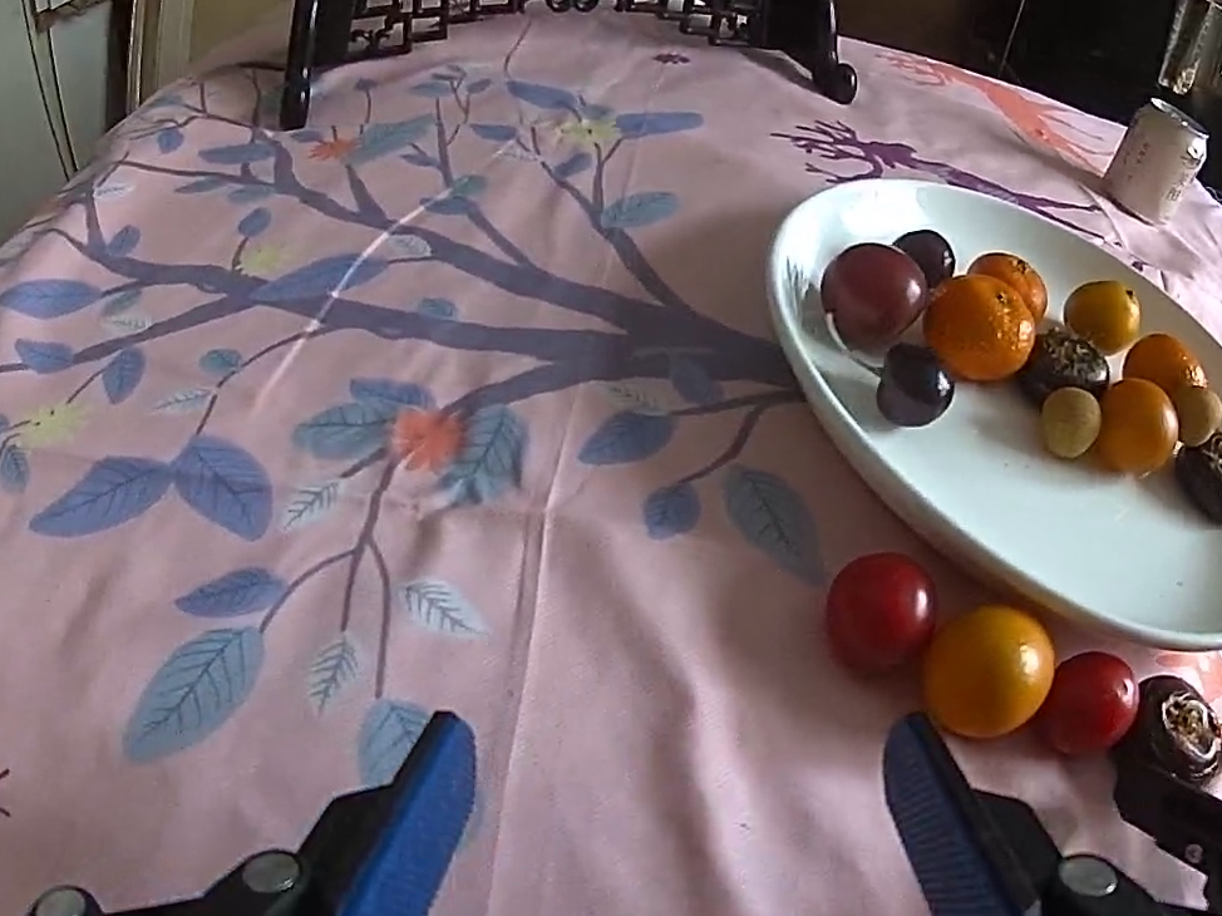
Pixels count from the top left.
**Question:** To move the round orange citrus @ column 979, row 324 farther from the middle of the picture, which way would it have to go, left or right?
**Answer:** right

**Question:** Would a person facing the camera need to reach to their right to get the round orange citrus?
**Answer:** no

